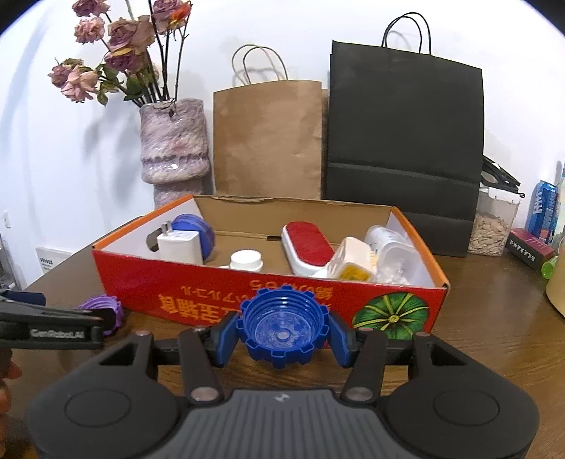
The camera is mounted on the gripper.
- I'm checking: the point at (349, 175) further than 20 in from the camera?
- no
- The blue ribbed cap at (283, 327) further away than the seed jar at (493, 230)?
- no
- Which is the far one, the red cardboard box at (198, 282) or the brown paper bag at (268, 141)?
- the brown paper bag
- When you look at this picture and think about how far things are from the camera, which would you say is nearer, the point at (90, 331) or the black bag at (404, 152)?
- the point at (90, 331)
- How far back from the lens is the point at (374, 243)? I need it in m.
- around 0.251 m
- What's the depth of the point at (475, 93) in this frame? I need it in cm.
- around 26.2 cm
